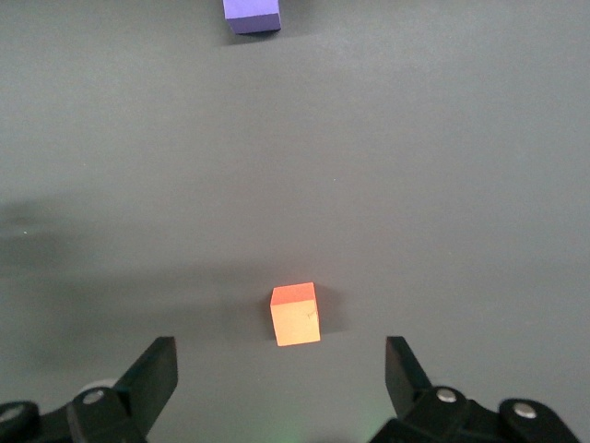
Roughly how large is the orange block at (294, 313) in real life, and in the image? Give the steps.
Actual span ≈ 8.3 cm
Edges: (290, 285), (299, 343)
Span in the image = √((299 − 290)² + (343 − 285)²) = 59 px
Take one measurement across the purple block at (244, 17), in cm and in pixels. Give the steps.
Actual span ≈ 6.3 cm
Edges: (225, 17), (279, 17)
Span in the image = 279 − 225 = 54 px
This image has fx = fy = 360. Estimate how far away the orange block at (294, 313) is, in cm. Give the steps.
Distance from the camera = focal length × actual span / span in the image = 360 × 8.3 / 59 = 50.6 cm
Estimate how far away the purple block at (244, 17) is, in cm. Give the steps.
Distance from the camera = focal length × actual span / span in the image = 360 × 6.3 / 54 = 42.0 cm
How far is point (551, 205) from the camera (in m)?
0.508
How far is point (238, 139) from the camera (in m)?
0.494
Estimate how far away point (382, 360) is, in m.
0.569
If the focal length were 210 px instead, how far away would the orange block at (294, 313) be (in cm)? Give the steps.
Distance from the camera = focal length × actual span / span in the image = 210 × 8.3 / 59 = 29.5 cm
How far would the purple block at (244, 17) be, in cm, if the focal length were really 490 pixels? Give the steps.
Distance from the camera = focal length × actual span / span in the image = 490 × 6.3 / 54 = 57.2 cm
